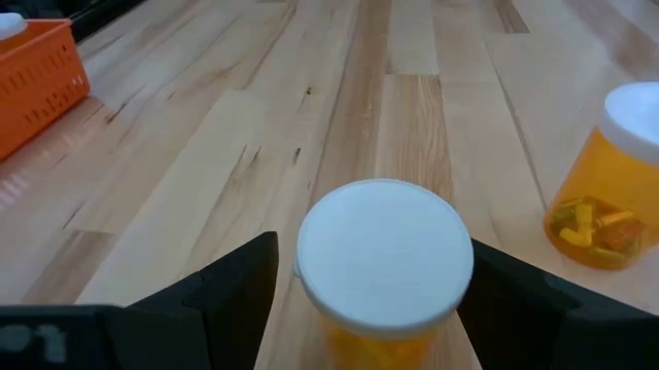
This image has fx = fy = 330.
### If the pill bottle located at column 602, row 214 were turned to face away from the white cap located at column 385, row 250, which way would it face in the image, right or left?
right

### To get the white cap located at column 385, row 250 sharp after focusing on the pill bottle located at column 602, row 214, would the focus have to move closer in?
yes

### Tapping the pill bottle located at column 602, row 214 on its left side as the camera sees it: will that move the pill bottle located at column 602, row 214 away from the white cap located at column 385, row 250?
yes

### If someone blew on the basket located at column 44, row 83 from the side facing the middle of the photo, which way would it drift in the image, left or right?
left

